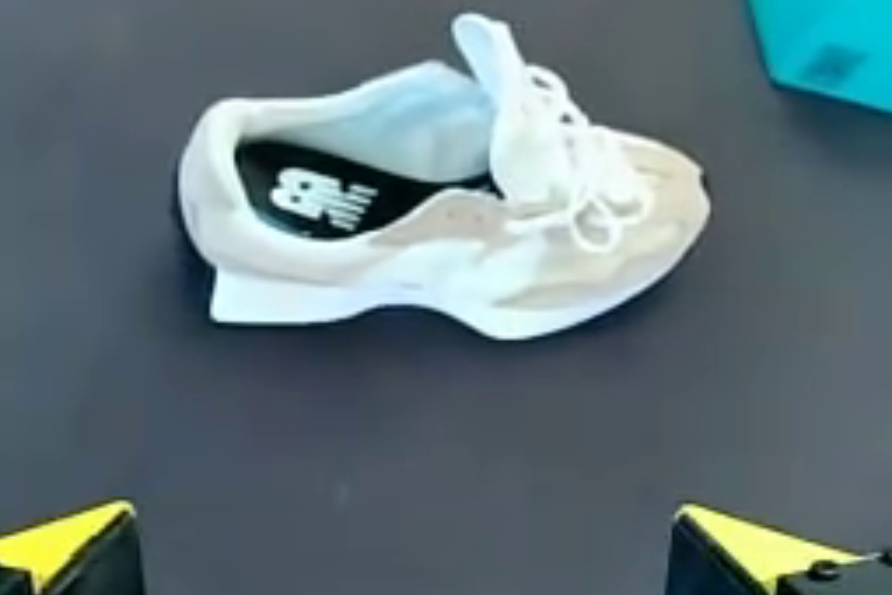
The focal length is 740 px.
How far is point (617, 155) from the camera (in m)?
0.367
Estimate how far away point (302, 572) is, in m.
0.341
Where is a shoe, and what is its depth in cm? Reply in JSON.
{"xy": [452, 194], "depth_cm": 31.4}
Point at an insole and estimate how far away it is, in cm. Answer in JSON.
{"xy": [330, 197], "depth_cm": 35.9}
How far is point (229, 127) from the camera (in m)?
0.315
